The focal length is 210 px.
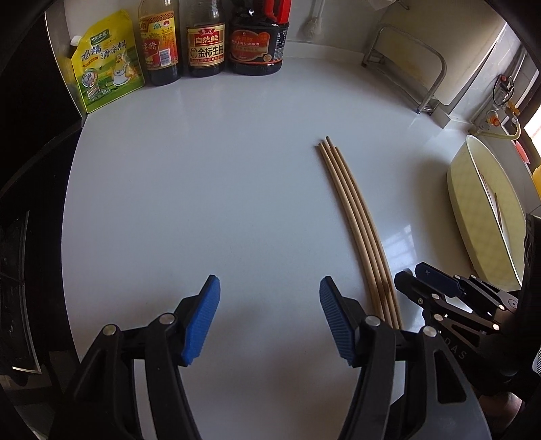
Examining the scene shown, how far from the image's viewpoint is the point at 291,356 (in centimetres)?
13.9

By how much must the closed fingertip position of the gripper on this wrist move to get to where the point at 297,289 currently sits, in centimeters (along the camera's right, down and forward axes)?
(2.2, 1.6, 3.0)

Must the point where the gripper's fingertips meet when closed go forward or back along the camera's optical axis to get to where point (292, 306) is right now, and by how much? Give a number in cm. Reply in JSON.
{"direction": "forward", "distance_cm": 2.4}

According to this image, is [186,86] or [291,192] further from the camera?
[186,86]

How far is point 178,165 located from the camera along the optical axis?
19.4cm

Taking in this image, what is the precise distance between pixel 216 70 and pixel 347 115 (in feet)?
0.754

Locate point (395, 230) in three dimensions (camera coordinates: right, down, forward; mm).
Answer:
(136, 4, 196)

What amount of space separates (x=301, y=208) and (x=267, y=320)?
4.06 inches

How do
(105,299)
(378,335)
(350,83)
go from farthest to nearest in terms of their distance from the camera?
(350,83)
(105,299)
(378,335)

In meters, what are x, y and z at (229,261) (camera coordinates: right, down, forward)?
(-0.032, 0.028, 0.163)

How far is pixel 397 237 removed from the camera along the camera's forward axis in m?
0.193

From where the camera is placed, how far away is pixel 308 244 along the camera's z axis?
17.7cm

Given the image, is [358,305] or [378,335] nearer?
[378,335]

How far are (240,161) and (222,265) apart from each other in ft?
0.349

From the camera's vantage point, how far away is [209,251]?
6.46 inches

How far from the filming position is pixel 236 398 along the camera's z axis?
0.392ft

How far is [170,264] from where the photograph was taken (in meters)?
0.155

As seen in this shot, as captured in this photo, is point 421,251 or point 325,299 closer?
point 325,299

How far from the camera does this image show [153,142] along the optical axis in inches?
8.01

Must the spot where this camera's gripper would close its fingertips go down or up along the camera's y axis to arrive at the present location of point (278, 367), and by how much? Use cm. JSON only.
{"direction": "down", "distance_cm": 7.4}

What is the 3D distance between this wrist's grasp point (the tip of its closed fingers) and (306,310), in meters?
0.049

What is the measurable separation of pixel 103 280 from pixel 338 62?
1.986 ft

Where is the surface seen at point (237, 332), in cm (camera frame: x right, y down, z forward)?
(-2.4, 8.0, 14.2)

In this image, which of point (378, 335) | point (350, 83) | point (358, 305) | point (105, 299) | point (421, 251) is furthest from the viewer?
point (350, 83)

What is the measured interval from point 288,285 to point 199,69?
1.139 ft

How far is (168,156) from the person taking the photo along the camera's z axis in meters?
0.197

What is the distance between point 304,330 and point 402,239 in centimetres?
14.3
